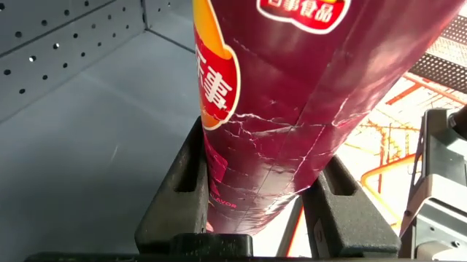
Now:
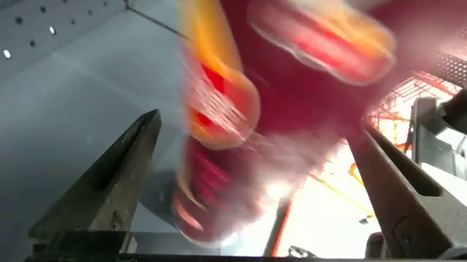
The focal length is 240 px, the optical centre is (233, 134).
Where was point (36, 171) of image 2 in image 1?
[67, 180]
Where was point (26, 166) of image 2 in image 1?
[59, 175]
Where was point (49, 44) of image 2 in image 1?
[79, 66]
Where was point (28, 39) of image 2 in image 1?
[61, 62]
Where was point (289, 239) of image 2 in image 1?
[297, 246]
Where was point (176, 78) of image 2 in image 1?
[191, 94]
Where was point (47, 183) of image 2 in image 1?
[77, 191]
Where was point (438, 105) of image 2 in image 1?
[448, 116]
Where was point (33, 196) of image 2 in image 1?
[65, 203]
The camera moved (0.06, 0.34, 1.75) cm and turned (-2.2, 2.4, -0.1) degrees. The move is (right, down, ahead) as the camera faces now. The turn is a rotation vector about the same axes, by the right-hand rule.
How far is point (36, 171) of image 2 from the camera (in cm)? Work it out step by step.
Match in image 1: (67, 180)
Lens distortion: small
Without the rotation = (67, 180) rotated by (2.2, -2.4, 0.1) degrees = (53, 171)
Disparity in x = 53 - 36 = 17 px
Pixels from centre = 53 - 233 = -180 px
Depth = (focal length * move right - pixels from centre * move ahead) / disparity = (240 * 0.06 - (-180) * 1.75) / 17 = (14.4 - (-315)) / 17 = 329.4 / 17 = 19.4 cm
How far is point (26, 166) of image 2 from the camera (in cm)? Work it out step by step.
Match in image 1: (59, 175)
Lens distortion: small
Without the rotation = (59, 175) rotated by (2.2, -2.4, 0.1) degrees = (44, 166)
Disparity in x = 44 - 26 = 18 px
Pixels from centre = 44 - 233 = -189 px
Depth = (focal length * move right - pixels from centre * move ahead) / disparity = (240 * 0.06 - (-189) * 1.75) / 18 = (14.4 - (-330.75)) / 18 = 345.15 / 18 = 19.2 cm
